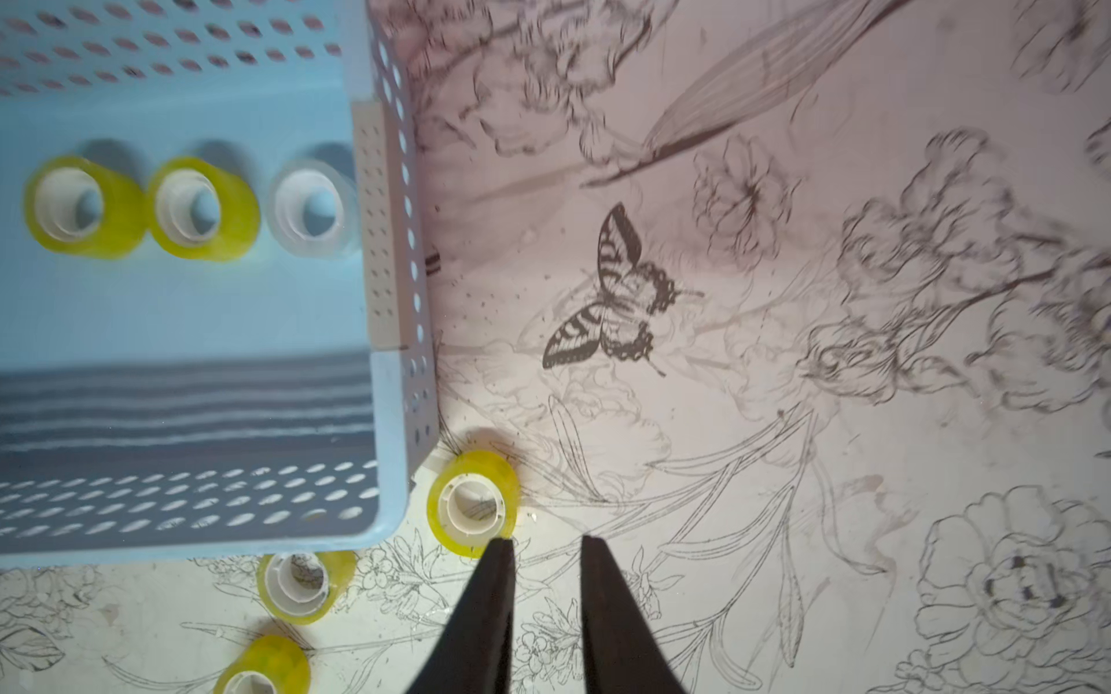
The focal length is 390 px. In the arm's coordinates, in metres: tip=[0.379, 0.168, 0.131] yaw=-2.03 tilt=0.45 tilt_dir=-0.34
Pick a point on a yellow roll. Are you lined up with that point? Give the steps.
Yellow roll: at (187, 177)
Spot straight below the gripper: (561, 435)
Gap right in the picture ≈ -0.196 m
Gap up in the picture ≈ 0.127 m
Picture right, in the arm's axes = (cos(yaw), sin(yaw)) = (cos(-2.03), sin(-2.03)) = (-0.443, -0.896)
Picture up, in the arm's axes = (-sin(yaw), cos(yaw)) = (0.896, -0.443)
Move = gap right × picture right + gap up × picture up = -0.196 × (-0.443, -0.896) + 0.127 × (0.896, -0.443) = (0.201, 0.119) m
New position = tip + move = (0.379, 0.168) + (0.201, 0.119) = (0.580, 0.287) m
Length of the move = √(0.201² + 0.119²) = 0.234 m
Lined up (within 0.02 m)? 0.234 ≥ 0.02, so no
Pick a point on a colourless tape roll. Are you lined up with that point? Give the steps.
Colourless tape roll: at (306, 179)
Spot straight below the gripper: (561, 435)
Gap right in the picture ≈ -0.134 m
Gap up in the picture ≈ 0.127 m
Picture right, in the arm's axes = (cos(yaw), sin(yaw)) = (cos(-2.03), sin(-2.03)) = (-0.443, -0.896)
Picture up, in the arm's axes = (-sin(yaw), cos(yaw)) = (0.896, -0.443)
Move = gap right × picture right + gap up × picture up = -0.134 × (-0.443, -0.896) + 0.127 × (0.896, -0.443) = (0.173, 0.064) m
New position = tip + move = (0.379, 0.168) + (0.173, 0.064) = (0.552, 0.232) m
Length of the move = √(0.173² + 0.064²) = 0.184 m
Lined up (within 0.02 m)? 0.184 ≥ 0.02, so no
